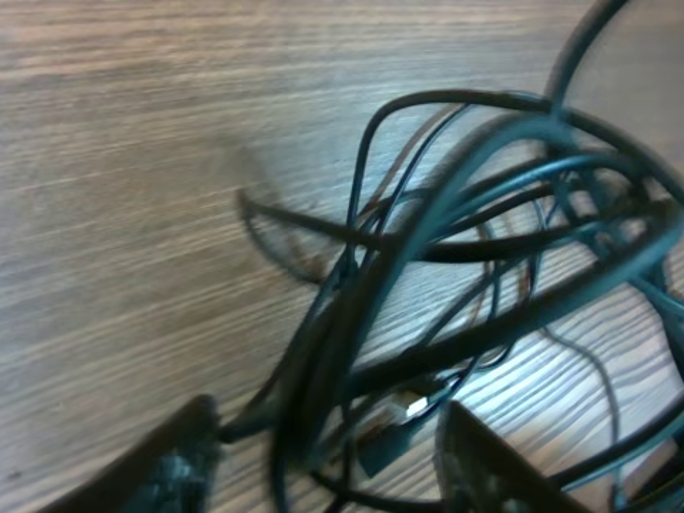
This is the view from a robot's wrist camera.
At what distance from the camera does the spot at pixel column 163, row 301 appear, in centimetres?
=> 16.3 centimetres
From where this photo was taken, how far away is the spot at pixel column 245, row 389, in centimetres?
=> 18.4 centimetres
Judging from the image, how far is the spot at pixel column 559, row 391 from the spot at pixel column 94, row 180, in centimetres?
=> 28.9 centimetres
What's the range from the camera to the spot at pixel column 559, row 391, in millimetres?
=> 298 millimetres
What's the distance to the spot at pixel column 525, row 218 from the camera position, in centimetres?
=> 26.1 centimetres
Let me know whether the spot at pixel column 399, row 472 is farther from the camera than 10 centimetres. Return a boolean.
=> True
